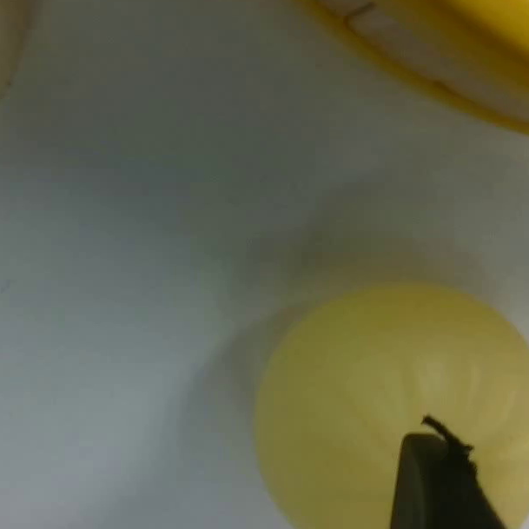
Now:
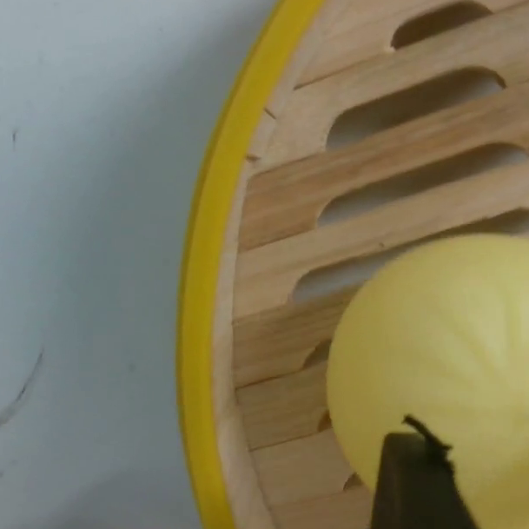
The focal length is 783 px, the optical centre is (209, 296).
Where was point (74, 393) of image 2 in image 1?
out of view
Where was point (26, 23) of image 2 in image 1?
out of view
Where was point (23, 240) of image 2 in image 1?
out of view
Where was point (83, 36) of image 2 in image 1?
out of view
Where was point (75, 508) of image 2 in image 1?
out of view
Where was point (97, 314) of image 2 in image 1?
out of view
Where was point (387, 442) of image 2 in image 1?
on the gripper
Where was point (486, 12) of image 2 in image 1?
out of view
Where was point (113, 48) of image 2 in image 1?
out of view
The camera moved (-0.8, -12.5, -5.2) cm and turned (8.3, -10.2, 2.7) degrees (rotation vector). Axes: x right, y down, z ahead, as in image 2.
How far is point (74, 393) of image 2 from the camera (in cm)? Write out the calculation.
Match in image 1: out of view, so can't triangulate
Depth by eye: about 19.6 cm
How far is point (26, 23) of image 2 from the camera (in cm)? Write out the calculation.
Match in image 1: out of view, so can't triangulate
Depth by eye: about 18.6 cm
